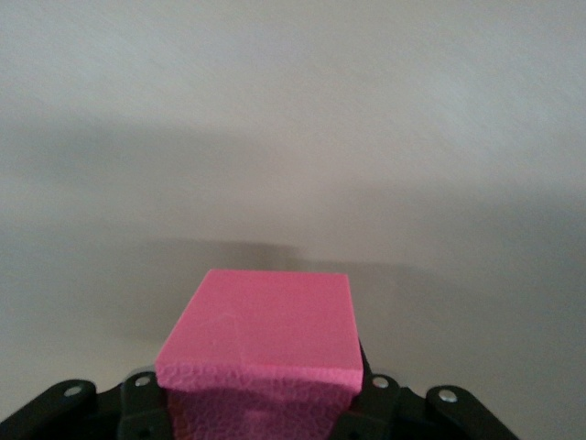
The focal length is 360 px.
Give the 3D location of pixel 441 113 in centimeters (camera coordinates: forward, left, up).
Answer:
(18.3, -7.6, 5.7)

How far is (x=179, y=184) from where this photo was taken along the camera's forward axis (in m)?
0.200

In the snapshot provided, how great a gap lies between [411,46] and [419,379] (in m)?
0.194

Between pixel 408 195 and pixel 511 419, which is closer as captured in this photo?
pixel 408 195

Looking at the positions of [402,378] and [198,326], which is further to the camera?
[402,378]

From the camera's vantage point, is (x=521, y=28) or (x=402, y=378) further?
(x=402, y=378)

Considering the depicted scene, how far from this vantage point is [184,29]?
0.180 m

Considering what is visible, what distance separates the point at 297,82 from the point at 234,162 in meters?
0.053

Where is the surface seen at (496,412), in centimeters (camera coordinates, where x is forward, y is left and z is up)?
(22.7, -13.0, -12.2)

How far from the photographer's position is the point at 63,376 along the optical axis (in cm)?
23.7

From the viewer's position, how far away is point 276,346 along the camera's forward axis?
11.1 centimetres

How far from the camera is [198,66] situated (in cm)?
18.4

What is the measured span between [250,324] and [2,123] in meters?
0.189

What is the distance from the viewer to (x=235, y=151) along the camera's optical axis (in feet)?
0.636

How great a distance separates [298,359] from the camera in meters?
0.106

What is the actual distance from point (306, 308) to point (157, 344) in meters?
0.142

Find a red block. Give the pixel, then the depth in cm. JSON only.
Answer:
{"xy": [261, 335], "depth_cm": 11.6}

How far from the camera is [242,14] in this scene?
0.176 metres
